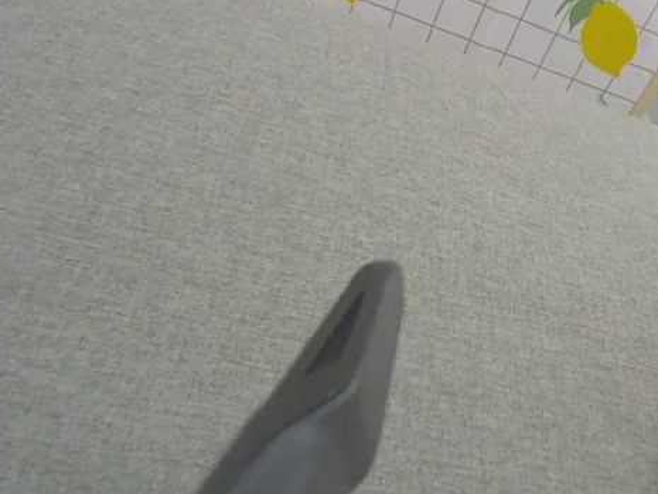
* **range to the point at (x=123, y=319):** 18.9 centimeters.
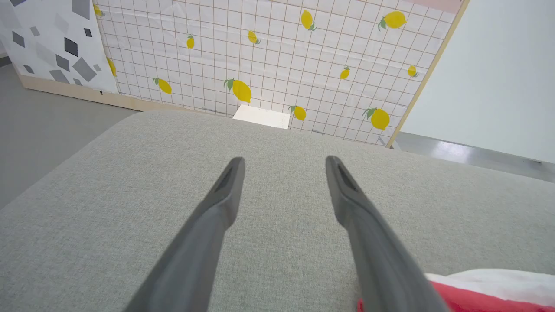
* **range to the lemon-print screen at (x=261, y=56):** 78.2 centimeters.
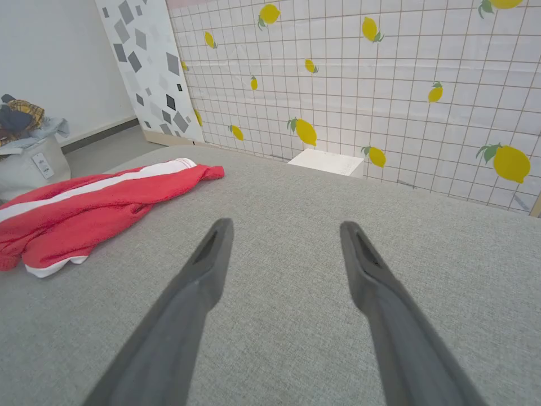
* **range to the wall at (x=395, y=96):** 72.6 centimeters.
